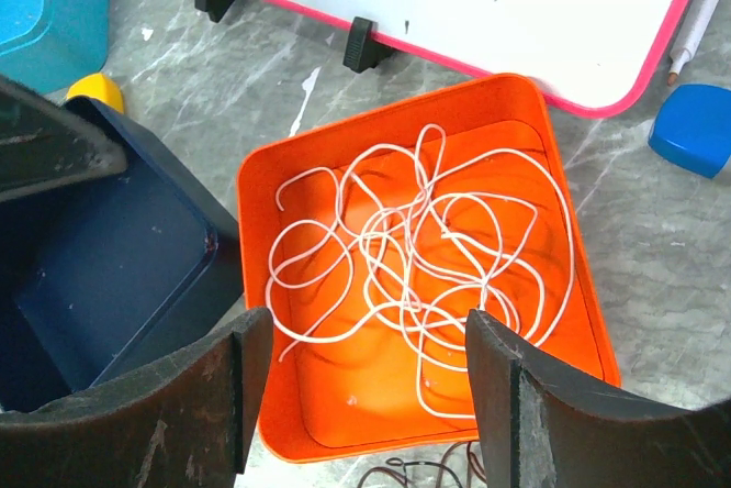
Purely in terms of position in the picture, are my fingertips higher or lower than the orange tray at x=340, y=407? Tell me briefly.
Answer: In the picture, the fingertips appear higher than the orange tray at x=340, y=407.
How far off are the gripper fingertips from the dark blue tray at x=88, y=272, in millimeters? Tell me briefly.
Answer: The gap is 330 mm.
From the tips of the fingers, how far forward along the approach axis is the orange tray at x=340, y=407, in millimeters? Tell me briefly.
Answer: I'd say 41 mm.
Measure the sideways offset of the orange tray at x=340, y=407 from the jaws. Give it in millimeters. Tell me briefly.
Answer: Something like 23 mm to the left.
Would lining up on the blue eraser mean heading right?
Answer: yes
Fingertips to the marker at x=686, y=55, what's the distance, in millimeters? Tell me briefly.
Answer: 263 mm in a straight line.
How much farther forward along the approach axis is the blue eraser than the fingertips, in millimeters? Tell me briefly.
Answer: 139 mm in the pointing direction.
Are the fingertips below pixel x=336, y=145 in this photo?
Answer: Yes.
